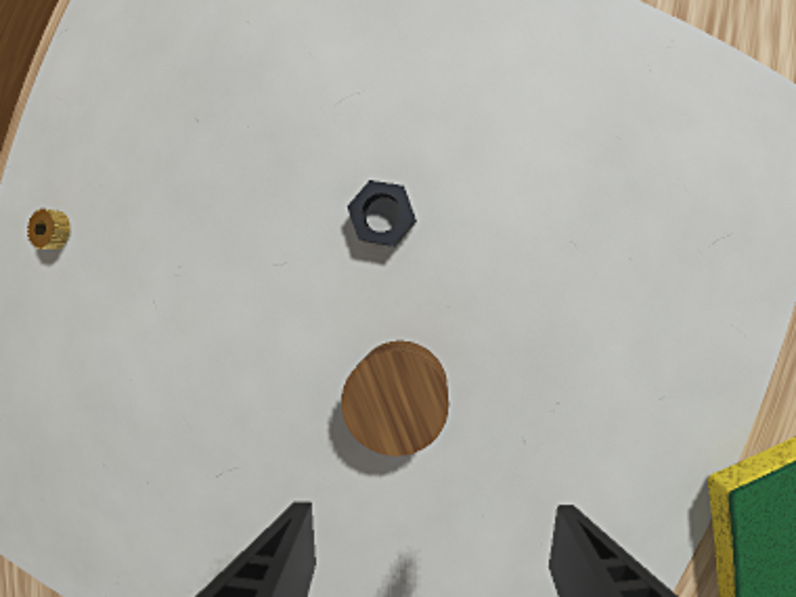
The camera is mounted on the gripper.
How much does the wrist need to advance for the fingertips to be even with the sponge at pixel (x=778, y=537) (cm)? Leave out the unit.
8.2
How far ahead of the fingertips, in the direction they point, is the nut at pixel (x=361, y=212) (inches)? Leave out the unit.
4.6
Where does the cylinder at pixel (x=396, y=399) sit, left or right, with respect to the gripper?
left
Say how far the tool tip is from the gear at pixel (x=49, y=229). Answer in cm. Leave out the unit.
24.2
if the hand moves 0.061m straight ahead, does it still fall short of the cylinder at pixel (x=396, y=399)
yes
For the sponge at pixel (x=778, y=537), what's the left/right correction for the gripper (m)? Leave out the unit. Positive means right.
+0.175
